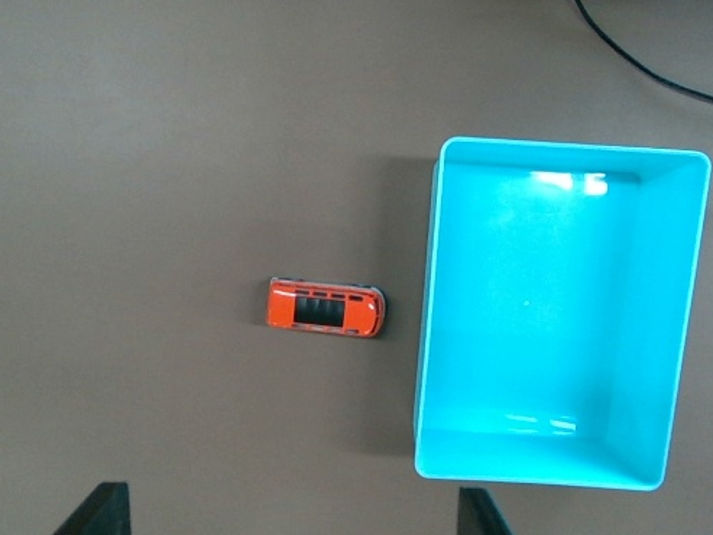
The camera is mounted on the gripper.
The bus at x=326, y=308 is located 40.2 centimetres from the end effector's fingertips.
